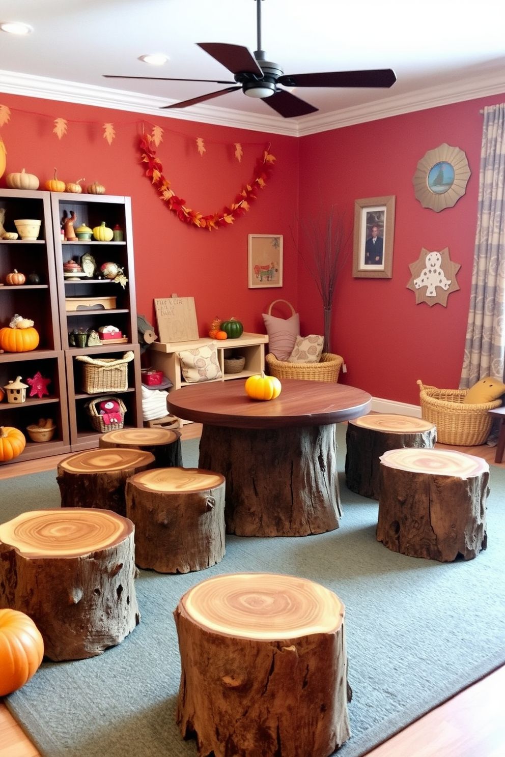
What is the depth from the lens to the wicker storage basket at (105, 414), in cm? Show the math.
Edges: (85, 409), (126, 409)
Real span parallel to the image plane ≈ 31.1 cm
Apparent span = 126 - 85 = 41 px
Focal length ≈ 620 px
Distance = focal length · real span / apparent span = 620 · 31.1 / 41 = 470.3 cm
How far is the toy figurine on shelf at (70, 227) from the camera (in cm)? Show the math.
Edges: (70, 211), (70, 241)
Real span parallel to the image plane ≈ 21.7 cm
Apparent span = 241 - 211 = 30 px
Distance = focal length · real span / apparent span = 620 · 21.7 / 30 = 448.5 cm
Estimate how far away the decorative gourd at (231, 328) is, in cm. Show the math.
Edges: (220, 328), (243, 328)
Real span parallel to the image plane ≈ 20.9 cm
Apparent span = 243 - 220 = 23 px
Distance = focal length · real span / apparent span = 620 · 20.9 / 23 = 563.4 cm
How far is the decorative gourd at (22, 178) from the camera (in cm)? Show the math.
Edges: (5, 178), (39, 181)
Real span parallel to the image plane ≈ 23.2 cm
Apparent span = √((39 - 5)² + (181 - 178)²) = 34 px
Distance = focal length · real span / apparent span = 620 · 23.2 / 34 = 423.1 cm
